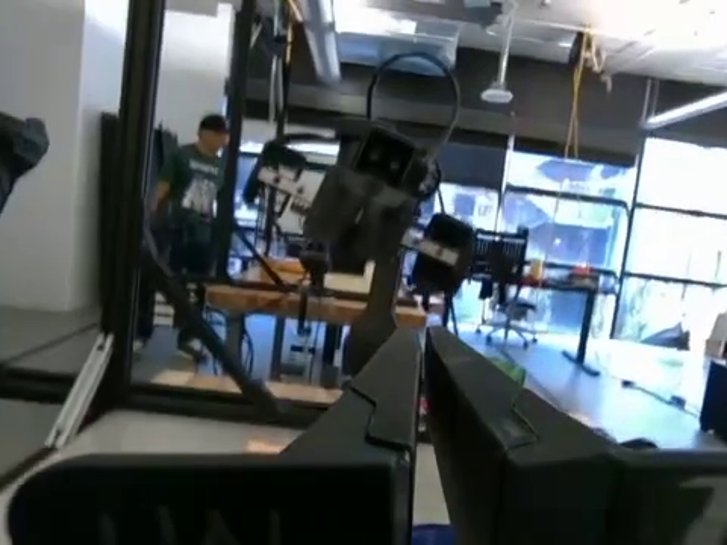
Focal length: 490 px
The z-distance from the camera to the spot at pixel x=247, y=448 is 65 cm.
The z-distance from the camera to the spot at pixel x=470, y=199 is 468 cm.
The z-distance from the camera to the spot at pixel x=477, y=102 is 460 cm.
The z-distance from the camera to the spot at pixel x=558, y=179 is 462 cm.
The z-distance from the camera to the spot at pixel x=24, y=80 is 356 cm.
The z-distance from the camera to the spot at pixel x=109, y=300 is 71 cm.
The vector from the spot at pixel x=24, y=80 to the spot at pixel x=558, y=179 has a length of 440 cm.
